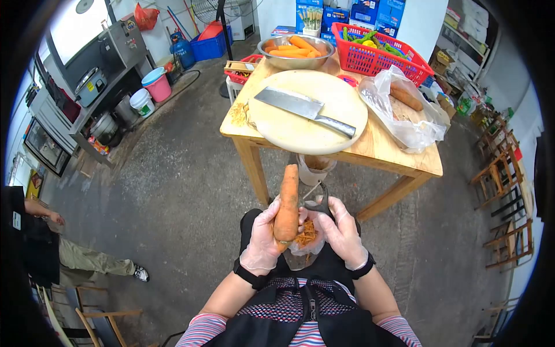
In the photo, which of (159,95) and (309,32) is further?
(159,95)

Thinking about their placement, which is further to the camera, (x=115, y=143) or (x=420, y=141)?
(x=115, y=143)

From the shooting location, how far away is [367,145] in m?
0.47

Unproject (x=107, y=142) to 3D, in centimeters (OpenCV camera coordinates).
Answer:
(-159.6, -32.3, 106.1)

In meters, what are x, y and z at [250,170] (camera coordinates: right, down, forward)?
(-0.115, -0.029, 0.739)

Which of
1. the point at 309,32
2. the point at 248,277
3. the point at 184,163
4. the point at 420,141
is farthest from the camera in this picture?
the point at 184,163

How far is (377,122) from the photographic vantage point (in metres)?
0.51

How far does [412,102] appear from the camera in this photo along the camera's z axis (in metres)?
0.52

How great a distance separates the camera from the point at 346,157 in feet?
1.79

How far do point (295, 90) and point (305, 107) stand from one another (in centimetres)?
9.9

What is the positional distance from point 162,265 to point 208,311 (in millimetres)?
897

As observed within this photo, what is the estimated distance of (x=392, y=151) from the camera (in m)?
0.46

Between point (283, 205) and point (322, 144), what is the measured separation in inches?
7.73

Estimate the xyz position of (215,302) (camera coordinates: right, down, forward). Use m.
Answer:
(-0.124, 0.250, 0.274)

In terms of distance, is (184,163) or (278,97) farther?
(184,163)

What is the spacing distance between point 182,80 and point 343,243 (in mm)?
2398

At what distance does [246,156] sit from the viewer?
65.4 centimetres

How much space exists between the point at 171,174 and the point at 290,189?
4.044 feet

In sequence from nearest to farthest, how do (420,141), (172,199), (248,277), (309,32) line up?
(248,277)
(420,141)
(309,32)
(172,199)

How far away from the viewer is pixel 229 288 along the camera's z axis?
0.948ft

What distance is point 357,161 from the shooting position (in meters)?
0.54

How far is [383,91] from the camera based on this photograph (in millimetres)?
446

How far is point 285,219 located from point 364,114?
1.270ft
